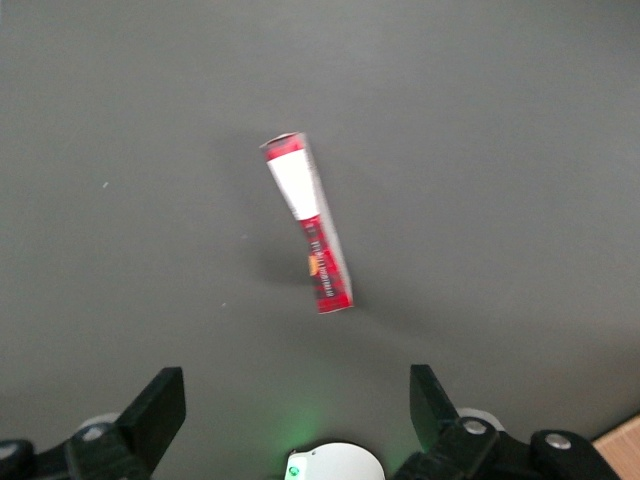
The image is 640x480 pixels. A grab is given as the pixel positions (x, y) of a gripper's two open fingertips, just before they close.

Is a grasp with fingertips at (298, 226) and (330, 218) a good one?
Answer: Yes

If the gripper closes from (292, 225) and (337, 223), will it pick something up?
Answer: Yes

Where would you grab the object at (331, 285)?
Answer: [[297, 228], [333, 218]]

